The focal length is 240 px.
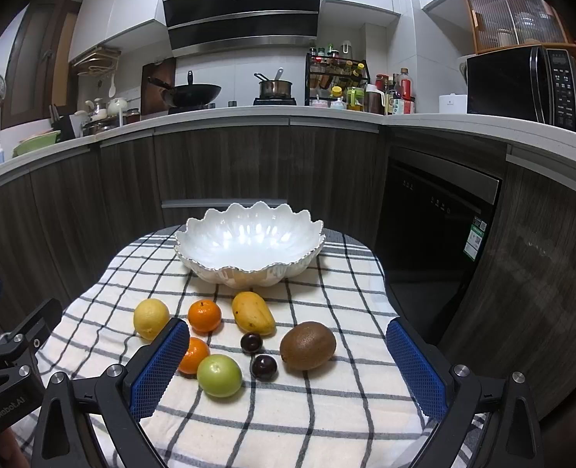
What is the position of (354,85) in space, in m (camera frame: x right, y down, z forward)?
(0.359, -0.816, 1.089)

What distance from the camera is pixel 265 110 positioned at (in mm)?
800

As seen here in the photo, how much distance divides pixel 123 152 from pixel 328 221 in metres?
0.99

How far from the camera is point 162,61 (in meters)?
1.11

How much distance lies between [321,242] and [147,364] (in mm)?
349

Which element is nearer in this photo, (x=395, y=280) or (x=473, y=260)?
(x=473, y=260)

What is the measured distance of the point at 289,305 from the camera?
349 mm

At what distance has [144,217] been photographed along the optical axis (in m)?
1.01

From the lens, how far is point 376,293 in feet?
1.22

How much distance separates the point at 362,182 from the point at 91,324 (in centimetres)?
97.2

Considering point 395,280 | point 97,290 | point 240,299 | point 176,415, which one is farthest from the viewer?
point 395,280

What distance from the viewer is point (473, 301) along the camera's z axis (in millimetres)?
362

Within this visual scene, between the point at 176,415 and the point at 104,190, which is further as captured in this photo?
the point at 104,190

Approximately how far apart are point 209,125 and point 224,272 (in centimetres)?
74.5

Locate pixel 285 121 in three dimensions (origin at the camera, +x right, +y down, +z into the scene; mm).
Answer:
(-9, -427, 838)

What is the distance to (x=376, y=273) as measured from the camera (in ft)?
1.40

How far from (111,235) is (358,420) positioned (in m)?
1.36

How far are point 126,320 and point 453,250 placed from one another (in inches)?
25.88

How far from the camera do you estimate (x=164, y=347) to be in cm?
7.8

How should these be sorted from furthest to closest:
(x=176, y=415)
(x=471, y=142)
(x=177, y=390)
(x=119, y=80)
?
1. (x=119, y=80)
2. (x=471, y=142)
3. (x=177, y=390)
4. (x=176, y=415)

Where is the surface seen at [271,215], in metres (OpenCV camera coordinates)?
(-0.039, -0.043, 0.547)

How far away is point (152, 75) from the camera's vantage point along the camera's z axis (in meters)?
1.14

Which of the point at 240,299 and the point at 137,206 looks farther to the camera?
the point at 137,206
